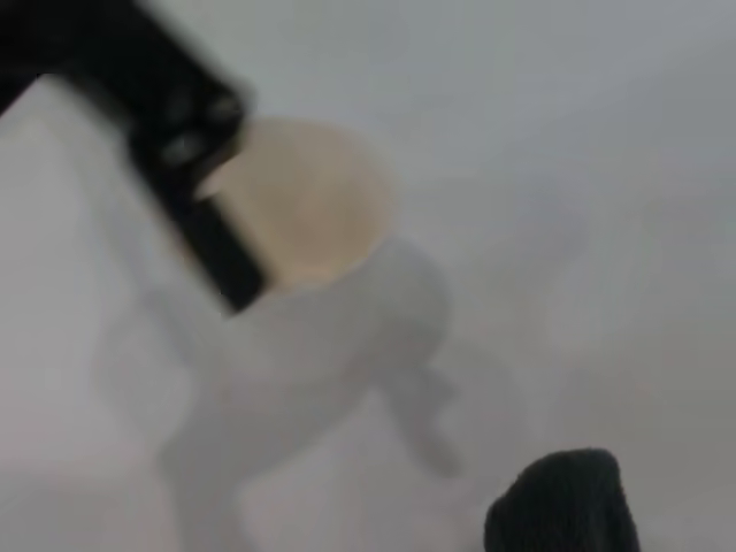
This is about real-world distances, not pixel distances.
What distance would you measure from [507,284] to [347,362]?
0.252ft

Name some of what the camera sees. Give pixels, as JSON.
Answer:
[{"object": "tan-insided cup", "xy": [301, 205]}]

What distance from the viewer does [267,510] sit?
252mm

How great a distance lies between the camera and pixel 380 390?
0.27 m

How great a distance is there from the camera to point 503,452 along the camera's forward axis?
26.0 centimetres

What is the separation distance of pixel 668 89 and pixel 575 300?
0.14 m

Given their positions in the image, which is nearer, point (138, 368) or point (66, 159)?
point (138, 368)

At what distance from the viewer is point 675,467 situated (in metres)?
0.26

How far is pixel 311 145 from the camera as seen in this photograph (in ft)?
0.78

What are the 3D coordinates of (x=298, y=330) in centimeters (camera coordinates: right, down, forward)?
(-3.2, 2.2, 29.0)

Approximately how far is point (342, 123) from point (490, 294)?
121 millimetres

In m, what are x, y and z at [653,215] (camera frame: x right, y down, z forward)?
(0.125, -0.028, 0.315)

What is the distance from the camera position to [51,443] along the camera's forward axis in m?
0.27

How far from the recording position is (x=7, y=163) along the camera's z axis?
346 mm

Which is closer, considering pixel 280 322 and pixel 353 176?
pixel 353 176

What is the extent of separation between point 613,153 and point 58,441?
27.3cm

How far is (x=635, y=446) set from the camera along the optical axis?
10.22 inches

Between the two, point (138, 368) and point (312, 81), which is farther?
point (312, 81)
